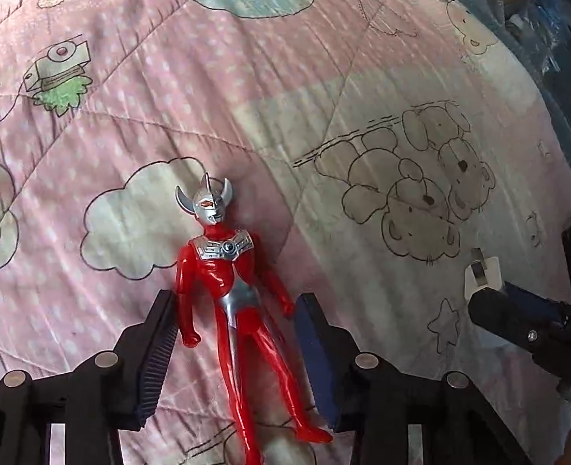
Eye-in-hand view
How far does the charger at 483,275 lie from the point of view of this shot? In centimeters, please. Answer: 14.7 cm
Depth to the spot at 19,153, please. In centimeters, please. Answer: 10.6 cm
Camera-to-pink quilt at 133,83 range? In centimeters, please. Answer: 13.4 cm
What's the distance to the spot at 53,60 from the camera position? In centimeters, please. Answer: 12.1 cm
Which is closer to where the photo was taken from, the spot at 251,12 or the spot at 296,321? Answer: the spot at 296,321
